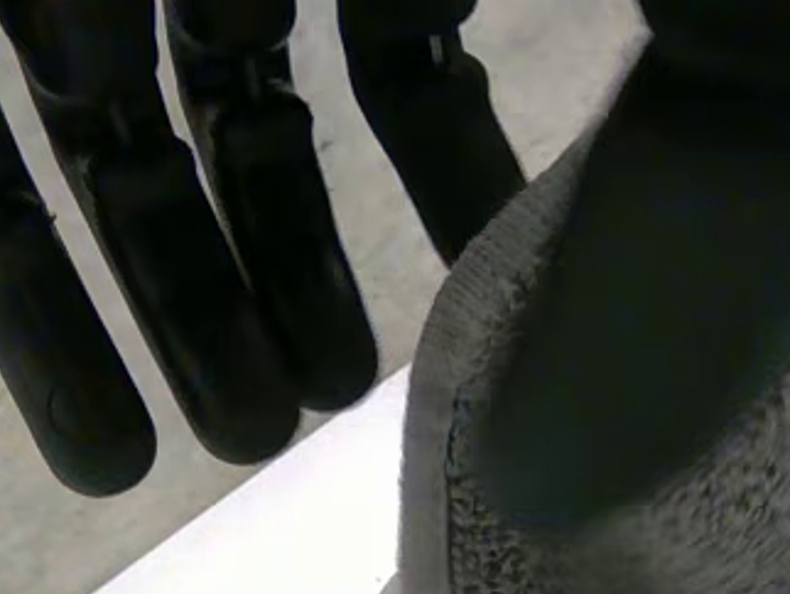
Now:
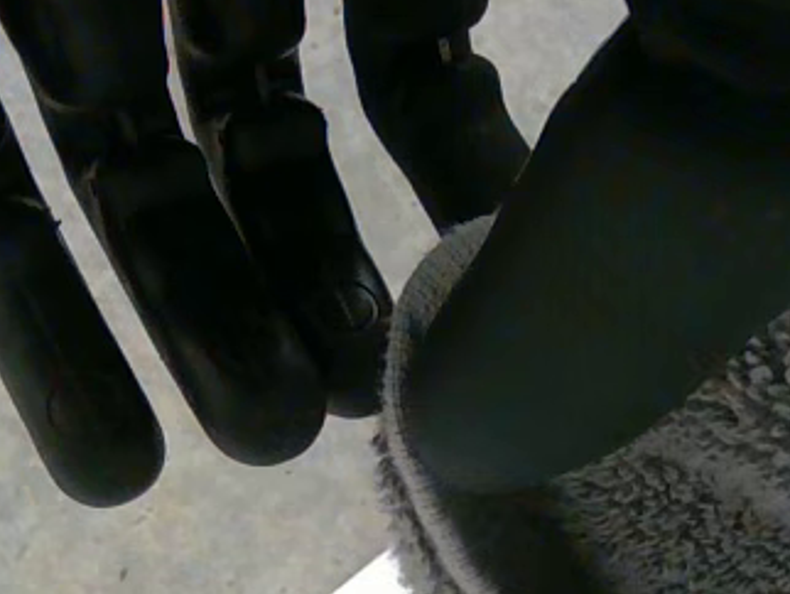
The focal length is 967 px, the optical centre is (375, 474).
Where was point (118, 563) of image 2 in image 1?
out of view
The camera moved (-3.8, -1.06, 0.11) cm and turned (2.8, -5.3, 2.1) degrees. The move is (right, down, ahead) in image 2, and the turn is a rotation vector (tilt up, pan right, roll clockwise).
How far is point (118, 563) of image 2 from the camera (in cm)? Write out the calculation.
Same point in image 1: out of view, so can't triangulate
Depth by eye ~ 63.8 cm
